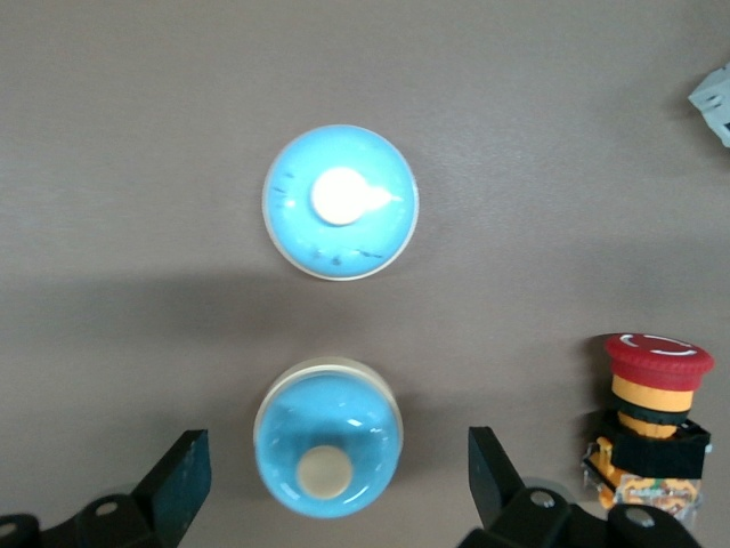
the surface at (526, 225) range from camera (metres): 0.196
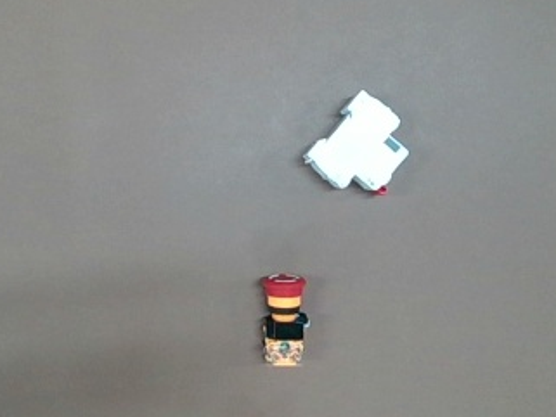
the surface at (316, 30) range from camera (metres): 0.609
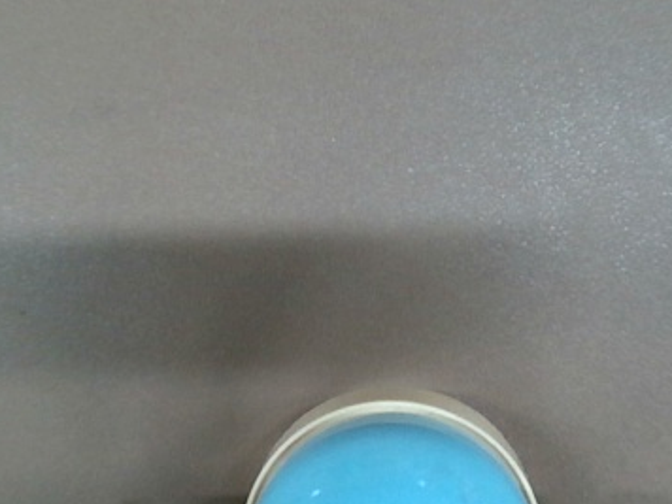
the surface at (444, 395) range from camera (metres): 0.157
